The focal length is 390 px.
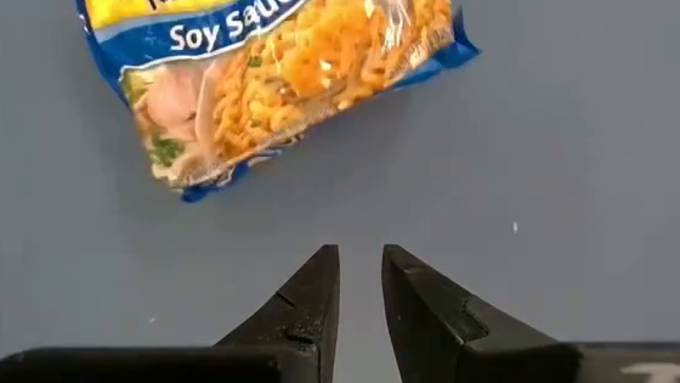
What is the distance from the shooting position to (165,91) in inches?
5.46

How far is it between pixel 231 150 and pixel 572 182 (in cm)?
12.5

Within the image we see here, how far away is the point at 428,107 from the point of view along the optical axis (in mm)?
157

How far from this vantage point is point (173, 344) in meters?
0.178

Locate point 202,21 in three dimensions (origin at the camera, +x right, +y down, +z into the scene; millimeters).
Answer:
(-48, -59, 137)

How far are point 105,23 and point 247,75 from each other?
0.062 m

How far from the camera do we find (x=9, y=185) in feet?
0.627

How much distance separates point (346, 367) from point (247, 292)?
0.053 m

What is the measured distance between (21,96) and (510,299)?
0.241 m

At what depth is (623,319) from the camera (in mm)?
147

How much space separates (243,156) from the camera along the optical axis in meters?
0.132

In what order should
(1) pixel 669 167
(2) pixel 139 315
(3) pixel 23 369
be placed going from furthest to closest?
(2) pixel 139 315, (1) pixel 669 167, (3) pixel 23 369

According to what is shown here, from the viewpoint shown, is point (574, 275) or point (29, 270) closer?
point (574, 275)

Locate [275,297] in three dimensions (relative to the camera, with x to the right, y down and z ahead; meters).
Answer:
(-0.012, 0.020, 0.074)

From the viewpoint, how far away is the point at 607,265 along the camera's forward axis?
0.148 metres

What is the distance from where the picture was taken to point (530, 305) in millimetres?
153

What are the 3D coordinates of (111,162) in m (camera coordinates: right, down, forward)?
(-0.107, -0.014, 0.182)

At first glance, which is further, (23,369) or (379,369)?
(379,369)

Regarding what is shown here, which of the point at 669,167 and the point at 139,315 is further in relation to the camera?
the point at 139,315

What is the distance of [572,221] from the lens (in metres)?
0.150

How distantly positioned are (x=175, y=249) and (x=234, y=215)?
0.109 ft

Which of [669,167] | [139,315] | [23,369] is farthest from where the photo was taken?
[139,315]

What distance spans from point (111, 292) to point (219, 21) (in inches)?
5.28
